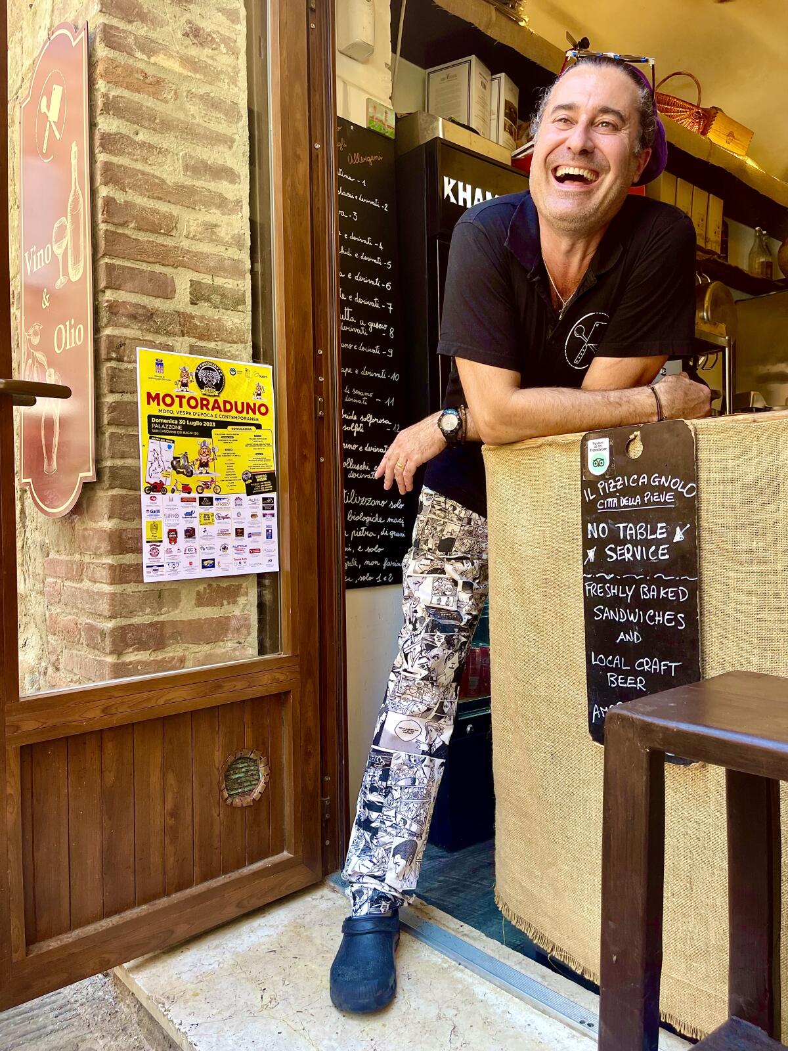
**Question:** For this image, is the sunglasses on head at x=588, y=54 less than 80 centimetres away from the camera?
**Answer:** no

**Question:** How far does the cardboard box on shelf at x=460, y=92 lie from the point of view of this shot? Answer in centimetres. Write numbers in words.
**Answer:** two hundred fifty centimetres

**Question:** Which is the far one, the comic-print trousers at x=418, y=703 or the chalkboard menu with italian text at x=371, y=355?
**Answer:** the chalkboard menu with italian text

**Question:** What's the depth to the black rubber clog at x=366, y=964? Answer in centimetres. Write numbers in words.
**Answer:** one hundred sixty-two centimetres

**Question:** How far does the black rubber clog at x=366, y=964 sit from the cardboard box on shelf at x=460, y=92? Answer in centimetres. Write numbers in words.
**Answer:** one hundred ninety-nine centimetres

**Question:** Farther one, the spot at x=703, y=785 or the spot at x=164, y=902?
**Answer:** the spot at x=164, y=902

